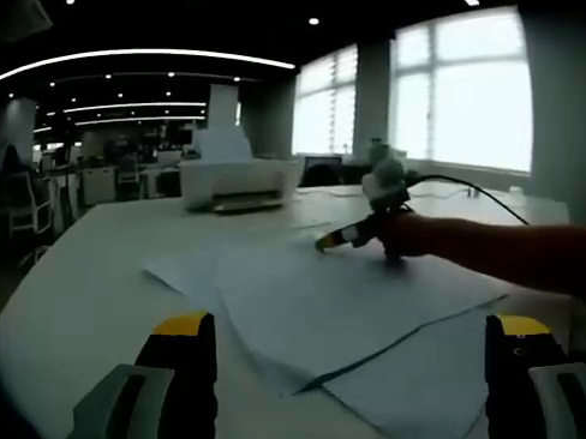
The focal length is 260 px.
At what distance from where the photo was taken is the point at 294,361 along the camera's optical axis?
7.98 inches

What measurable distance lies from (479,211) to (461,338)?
811 mm

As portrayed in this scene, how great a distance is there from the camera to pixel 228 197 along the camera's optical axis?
84.8cm

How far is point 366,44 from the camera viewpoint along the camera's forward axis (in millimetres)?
2932

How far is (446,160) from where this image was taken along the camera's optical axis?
222.9 centimetres

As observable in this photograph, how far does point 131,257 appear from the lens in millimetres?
401

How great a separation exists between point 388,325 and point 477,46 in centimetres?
293.8

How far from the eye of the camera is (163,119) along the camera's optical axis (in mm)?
5596

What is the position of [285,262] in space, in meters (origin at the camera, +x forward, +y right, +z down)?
(0.418, -0.014, 0.070)

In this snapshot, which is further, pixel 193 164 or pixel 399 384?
pixel 193 164

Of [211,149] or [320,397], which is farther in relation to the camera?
[211,149]

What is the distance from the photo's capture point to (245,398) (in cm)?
15.9

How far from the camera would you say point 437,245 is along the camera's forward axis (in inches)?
12.58

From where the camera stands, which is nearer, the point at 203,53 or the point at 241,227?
the point at 241,227

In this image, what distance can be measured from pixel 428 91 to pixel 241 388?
3.052 m

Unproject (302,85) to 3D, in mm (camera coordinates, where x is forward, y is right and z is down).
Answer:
(4480, 87, -2599)

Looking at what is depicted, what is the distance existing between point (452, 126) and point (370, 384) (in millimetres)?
2719
